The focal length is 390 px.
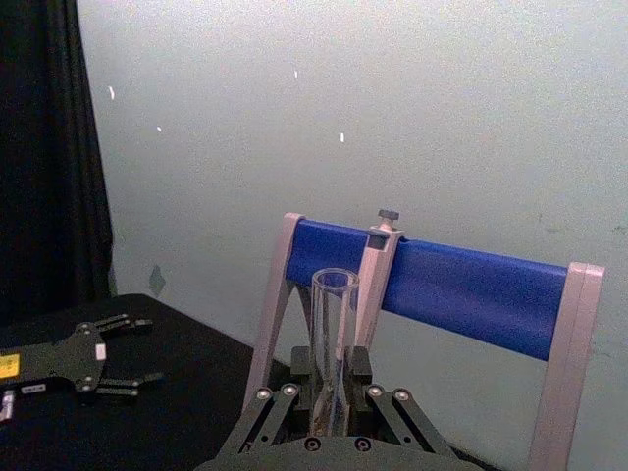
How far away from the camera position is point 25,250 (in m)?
0.880

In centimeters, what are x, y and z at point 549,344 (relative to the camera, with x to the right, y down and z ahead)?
(16.9, 7.8, 27.2)

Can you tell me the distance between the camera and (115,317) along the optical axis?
0.439 m

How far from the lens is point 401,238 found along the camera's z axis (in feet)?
1.187

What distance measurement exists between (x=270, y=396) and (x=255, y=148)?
518 millimetres

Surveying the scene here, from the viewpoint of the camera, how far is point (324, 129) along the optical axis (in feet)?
1.705

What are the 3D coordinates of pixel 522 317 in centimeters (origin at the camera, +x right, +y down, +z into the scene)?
(15.6, 6.0, 28.4)

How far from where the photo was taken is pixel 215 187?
68.6 centimetres

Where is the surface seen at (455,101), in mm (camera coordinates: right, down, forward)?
(152, -142, 407)

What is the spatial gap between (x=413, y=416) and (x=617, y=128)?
340 millimetres

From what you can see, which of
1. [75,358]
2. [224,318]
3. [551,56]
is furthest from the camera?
[224,318]

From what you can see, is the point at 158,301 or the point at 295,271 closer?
the point at 295,271

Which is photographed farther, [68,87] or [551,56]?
[68,87]

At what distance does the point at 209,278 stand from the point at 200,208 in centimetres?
13.5

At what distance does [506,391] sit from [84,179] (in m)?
0.949

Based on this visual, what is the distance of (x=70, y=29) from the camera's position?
870mm

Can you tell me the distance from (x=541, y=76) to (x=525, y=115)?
1.41 inches

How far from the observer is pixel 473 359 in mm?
441

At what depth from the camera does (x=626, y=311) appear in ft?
1.127

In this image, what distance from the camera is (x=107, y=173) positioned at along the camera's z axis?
36.67 inches

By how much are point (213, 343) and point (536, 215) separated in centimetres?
55.2

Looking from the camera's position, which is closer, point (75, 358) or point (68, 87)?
point (75, 358)

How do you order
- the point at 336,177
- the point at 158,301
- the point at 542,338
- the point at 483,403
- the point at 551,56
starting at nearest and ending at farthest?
1. the point at 542,338
2. the point at 551,56
3. the point at 483,403
4. the point at 336,177
5. the point at 158,301
